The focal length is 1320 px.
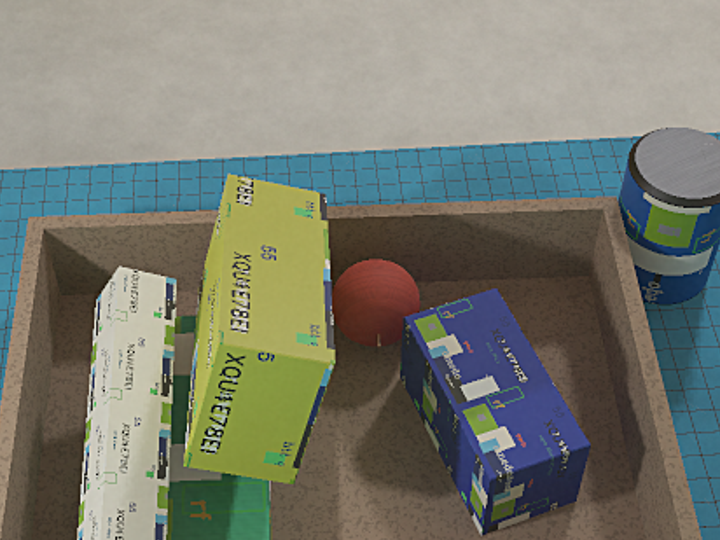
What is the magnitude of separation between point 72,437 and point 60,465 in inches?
0.85

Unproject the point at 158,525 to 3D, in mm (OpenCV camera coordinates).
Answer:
(-113, 142, 735)

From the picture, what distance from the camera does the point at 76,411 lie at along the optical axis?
0.872 meters

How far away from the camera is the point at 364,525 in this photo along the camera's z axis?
0.820 meters

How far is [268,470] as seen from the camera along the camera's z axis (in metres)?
0.745

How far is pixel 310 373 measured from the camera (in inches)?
27.72

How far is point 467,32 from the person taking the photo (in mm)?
2145

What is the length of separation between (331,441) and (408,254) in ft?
0.481

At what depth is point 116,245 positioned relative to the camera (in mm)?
896

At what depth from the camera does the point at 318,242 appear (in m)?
0.791

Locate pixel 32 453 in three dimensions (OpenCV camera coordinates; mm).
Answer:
(-205, 115, 823)

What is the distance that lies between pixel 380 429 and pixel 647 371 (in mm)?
177

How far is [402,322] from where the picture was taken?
0.845m
